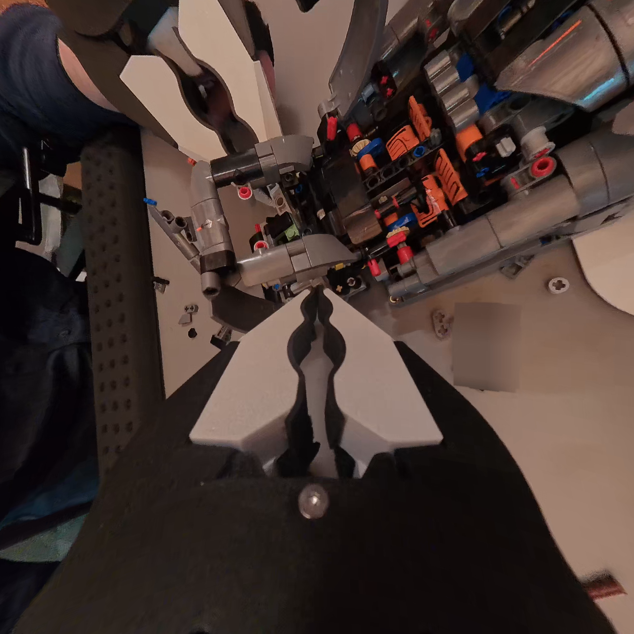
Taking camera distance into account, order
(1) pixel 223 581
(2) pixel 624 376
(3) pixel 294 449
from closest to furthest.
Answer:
(1) pixel 223 581
(2) pixel 624 376
(3) pixel 294 449

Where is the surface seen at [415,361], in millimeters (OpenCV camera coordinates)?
(32, 15, 87)

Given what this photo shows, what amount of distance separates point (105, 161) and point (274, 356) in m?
0.37

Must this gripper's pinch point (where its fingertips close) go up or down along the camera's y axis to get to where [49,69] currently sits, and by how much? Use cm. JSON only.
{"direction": "up", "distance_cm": 21.7}

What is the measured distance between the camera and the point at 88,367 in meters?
0.33

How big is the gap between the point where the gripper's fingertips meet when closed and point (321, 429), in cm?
9.8

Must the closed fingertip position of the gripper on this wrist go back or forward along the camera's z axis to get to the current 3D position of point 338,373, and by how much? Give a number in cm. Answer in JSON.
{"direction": "back", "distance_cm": 7.1}

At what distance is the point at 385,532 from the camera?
0.04 metres

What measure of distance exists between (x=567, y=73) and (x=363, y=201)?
73mm

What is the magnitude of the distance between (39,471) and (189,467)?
0.41 metres

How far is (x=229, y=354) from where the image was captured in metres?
0.09

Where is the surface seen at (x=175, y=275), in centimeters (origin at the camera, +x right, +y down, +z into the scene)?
(-14.3, -4.1, 26.9)

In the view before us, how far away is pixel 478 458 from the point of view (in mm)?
60

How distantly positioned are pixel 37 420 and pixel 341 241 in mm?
374

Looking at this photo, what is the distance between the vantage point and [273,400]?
0.241ft

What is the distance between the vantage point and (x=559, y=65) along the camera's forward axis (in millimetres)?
76

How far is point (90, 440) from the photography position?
0.36 meters

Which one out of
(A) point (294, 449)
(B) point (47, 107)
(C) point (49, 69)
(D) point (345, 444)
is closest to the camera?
(D) point (345, 444)

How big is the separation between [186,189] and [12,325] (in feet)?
0.86

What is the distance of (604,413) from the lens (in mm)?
120

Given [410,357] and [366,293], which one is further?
[366,293]

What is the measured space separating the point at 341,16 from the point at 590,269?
0.772 feet

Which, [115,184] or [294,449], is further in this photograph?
[115,184]

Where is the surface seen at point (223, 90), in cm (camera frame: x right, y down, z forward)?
(-6.5, -15.9, 18.7)

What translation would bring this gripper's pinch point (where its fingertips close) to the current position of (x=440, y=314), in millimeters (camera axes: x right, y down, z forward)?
(70, 13, -1)

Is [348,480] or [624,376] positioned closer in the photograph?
[348,480]

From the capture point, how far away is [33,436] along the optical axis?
0.912 feet
